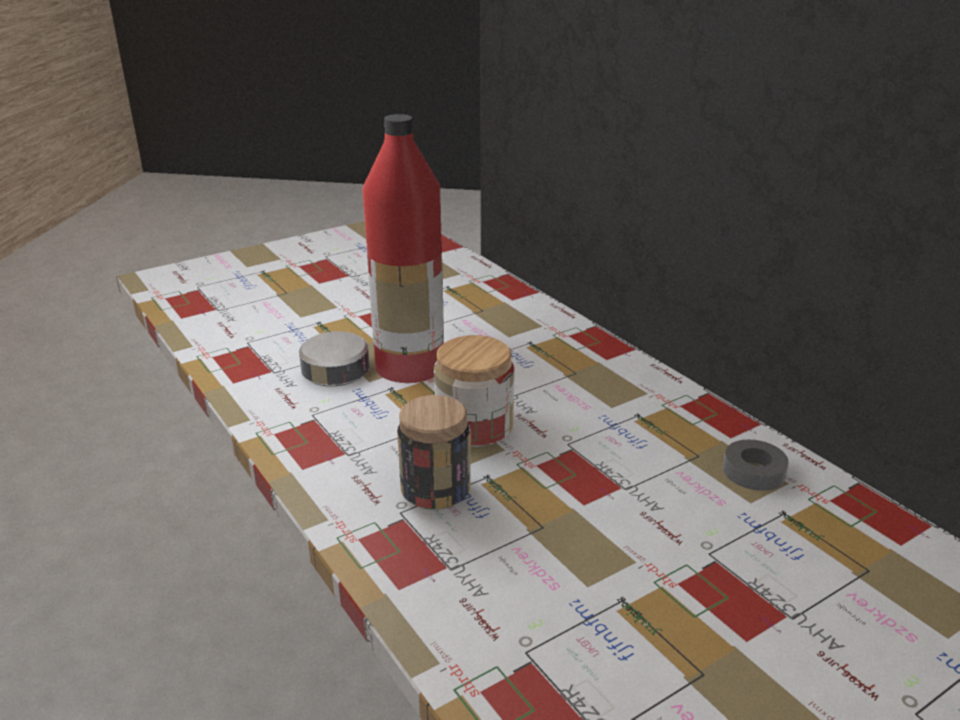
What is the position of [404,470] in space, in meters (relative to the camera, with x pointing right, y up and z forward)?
(-0.073, -0.107, 0.846)

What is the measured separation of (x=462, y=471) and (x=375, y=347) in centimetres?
27.9

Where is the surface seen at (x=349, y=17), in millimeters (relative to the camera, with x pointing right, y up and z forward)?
(-618, 1621, 4140)

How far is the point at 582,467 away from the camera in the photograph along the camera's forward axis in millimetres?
919

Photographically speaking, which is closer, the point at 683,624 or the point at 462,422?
the point at 683,624

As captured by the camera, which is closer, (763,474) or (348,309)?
(763,474)

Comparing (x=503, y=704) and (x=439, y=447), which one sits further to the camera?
(x=439, y=447)

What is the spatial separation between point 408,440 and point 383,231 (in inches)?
10.51

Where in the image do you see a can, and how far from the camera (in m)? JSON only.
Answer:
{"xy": [334, 358], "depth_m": 1.050}

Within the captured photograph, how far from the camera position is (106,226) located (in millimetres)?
4028

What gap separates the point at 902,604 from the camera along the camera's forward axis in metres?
0.750

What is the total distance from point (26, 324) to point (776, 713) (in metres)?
3.167

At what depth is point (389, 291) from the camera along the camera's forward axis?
100.9cm

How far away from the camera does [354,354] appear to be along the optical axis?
1059 millimetres

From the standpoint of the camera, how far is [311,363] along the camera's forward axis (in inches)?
41.24

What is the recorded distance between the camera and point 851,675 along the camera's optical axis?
0.685 metres

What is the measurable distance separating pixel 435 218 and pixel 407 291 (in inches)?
3.53

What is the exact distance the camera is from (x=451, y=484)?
0.843 metres
